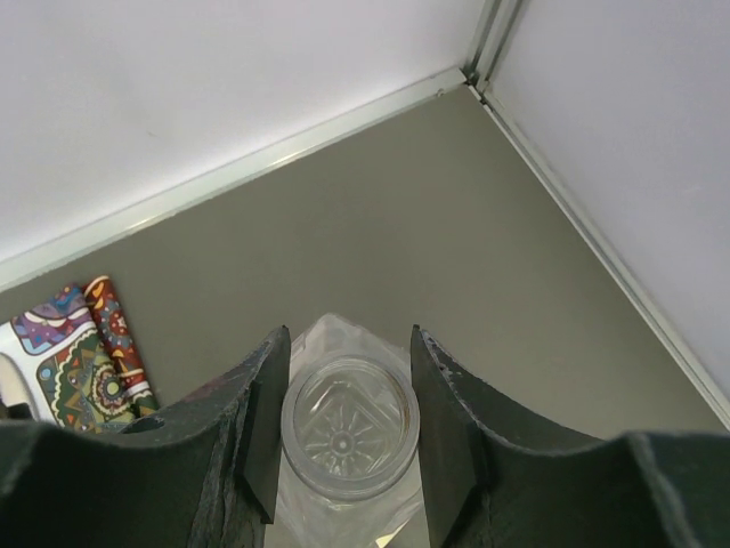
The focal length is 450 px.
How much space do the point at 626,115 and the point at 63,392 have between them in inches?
20.41

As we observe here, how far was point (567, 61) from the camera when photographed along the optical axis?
15.94 inches

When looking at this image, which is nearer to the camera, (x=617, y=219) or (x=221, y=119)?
(x=221, y=119)

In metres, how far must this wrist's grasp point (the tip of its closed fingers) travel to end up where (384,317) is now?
0.247

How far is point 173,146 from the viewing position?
39.4 centimetres

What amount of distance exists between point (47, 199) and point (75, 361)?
0.137m

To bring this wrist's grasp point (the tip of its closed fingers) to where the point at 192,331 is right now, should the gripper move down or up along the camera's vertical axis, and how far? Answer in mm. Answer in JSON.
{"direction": "down", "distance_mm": 26}

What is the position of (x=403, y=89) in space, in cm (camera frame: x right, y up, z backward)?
(4.2, 20.4, -48.5)

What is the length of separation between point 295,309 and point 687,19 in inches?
14.13

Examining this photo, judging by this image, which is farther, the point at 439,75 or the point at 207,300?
the point at 439,75

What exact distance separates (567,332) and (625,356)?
0.182ft

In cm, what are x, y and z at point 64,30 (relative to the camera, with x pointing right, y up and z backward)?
(-18.2, 14.9, -26.7)

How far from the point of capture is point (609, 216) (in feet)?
1.420

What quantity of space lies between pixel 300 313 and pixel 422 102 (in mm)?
265

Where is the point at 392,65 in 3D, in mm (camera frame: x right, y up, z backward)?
(28, 215, -451)

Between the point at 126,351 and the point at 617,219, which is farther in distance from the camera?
the point at 617,219

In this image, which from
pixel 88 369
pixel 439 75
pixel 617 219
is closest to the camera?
pixel 88 369

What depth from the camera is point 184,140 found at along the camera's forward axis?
393 millimetres

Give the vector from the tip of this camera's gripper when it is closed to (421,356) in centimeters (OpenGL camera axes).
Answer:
(2.0, -0.3, 1.7)

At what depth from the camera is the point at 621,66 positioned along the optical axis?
14.21 inches

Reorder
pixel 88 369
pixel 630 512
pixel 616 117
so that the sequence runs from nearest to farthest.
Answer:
pixel 630 512, pixel 88 369, pixel 616 117

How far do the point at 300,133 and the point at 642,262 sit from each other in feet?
1.171

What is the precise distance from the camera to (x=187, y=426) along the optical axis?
6.9 centimetres

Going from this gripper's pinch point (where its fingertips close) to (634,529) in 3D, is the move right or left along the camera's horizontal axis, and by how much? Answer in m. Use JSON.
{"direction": "right", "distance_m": 0.022}

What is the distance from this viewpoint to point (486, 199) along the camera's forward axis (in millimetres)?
443

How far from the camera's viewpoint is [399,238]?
42.1 centimetres

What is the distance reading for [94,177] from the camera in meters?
0.376
